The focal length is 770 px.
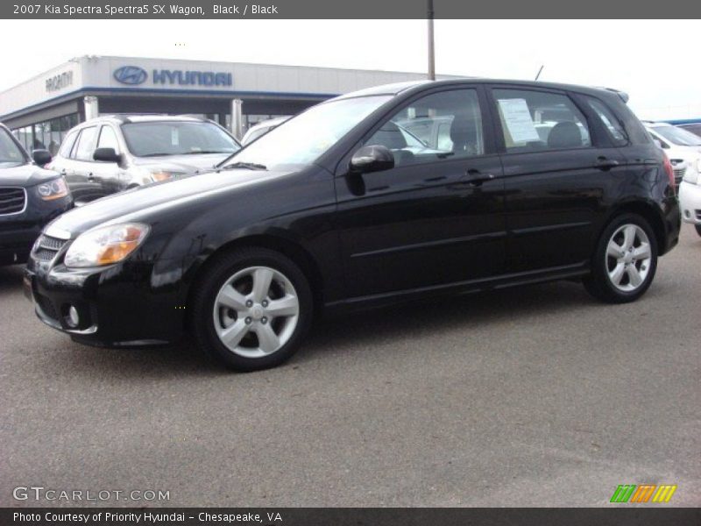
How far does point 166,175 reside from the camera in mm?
8305

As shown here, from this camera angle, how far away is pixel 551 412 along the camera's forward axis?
149 inches

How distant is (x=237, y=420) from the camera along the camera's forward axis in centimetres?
373

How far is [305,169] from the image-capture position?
4715 millimetres

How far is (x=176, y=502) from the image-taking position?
2.93 metres

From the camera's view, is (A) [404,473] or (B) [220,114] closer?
(A) [404,473]

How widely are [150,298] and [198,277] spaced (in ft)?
0.94

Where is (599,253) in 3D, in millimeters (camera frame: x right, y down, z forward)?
(1858, -69, 5754)

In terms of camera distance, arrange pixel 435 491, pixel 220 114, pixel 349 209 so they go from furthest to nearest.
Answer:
pixel 220 114 → pixel 349 209 → pixel 435 491

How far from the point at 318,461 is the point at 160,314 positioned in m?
1.42

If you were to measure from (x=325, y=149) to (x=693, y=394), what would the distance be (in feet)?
8.37

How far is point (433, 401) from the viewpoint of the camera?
12.9ft

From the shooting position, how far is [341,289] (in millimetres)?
4719

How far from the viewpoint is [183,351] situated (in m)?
4.91

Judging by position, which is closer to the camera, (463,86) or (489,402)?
(489,402)

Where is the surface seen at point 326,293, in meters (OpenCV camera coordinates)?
(-0.15, 0.18, 4.68)

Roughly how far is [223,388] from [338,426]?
2.76ft

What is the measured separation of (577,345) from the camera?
16.1 ft

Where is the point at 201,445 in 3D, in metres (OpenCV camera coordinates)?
(-0.67, 0.81, 3.44)

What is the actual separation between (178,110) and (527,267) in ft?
115

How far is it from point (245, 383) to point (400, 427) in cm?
104

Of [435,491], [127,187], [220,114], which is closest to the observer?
[435,491]

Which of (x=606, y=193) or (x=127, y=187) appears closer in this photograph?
(x=606, y=193)
